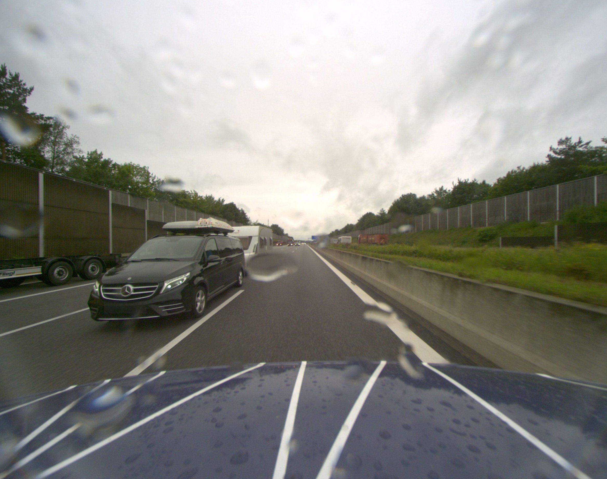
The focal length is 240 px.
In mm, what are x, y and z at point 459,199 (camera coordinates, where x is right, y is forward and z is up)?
(34422, 52223, 8769)

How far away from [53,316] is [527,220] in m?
49.4

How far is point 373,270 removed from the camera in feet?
26.4

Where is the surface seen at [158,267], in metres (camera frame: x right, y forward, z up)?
(-3.10, 5.02, -0.61)

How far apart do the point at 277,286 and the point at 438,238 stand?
175ft

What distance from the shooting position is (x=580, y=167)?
31386mm

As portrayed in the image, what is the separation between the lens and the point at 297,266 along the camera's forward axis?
15551 mm

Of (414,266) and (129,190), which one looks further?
(129,190)

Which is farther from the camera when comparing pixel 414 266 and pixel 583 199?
pixel 583 199

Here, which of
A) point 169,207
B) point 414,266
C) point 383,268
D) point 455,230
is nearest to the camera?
point 414,266

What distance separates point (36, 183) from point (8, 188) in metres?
1.45

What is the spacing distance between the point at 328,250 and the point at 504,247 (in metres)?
20.8

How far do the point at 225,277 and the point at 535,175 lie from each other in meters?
49.0

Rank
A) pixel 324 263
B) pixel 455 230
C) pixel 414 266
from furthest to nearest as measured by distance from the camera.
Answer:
pixel 455 230 > pixel 324 263 > pixel 414 266

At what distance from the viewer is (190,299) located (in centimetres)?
466

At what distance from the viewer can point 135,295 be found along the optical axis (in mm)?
4288

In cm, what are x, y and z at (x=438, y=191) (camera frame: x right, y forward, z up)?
(3703, 6498, 1310)

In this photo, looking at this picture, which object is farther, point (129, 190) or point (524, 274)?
point (129, 190)

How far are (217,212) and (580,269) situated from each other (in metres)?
74.3

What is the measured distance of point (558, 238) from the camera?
21.3 meters

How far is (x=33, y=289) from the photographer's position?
398 inches

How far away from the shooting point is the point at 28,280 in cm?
1080

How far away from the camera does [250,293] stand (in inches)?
309
